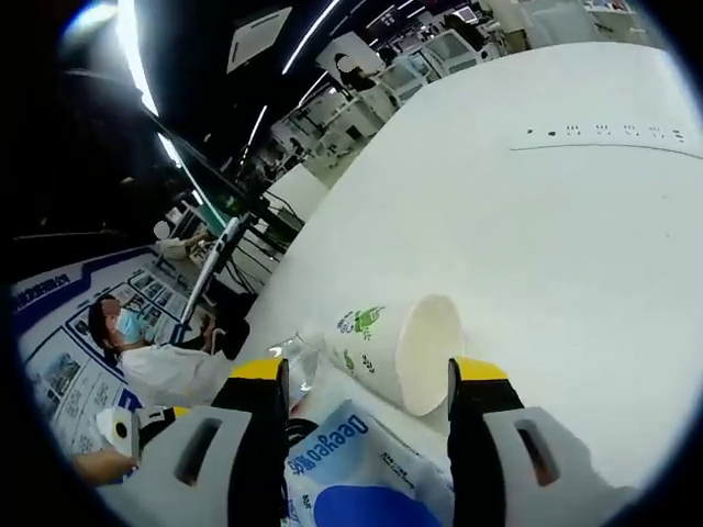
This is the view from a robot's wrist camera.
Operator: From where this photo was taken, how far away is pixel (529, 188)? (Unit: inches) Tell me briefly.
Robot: In camera coordinates, pixel (529, 188) has a depth of 6.7 in.
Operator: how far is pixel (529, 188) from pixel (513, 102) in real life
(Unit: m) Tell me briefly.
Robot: A straight line from pixel (513, 102) to pixel (529, 188) would be 0.230 m long.
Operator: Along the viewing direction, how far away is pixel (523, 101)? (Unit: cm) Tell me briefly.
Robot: Pixel (523, 101) sits 24.2 cm from the camera.
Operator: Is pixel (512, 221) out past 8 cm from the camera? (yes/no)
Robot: yes
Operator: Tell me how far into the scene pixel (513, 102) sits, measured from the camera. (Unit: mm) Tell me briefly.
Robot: Pixel (513, 102) appears at a camera distance of 258 mm.
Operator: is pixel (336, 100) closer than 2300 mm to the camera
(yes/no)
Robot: no
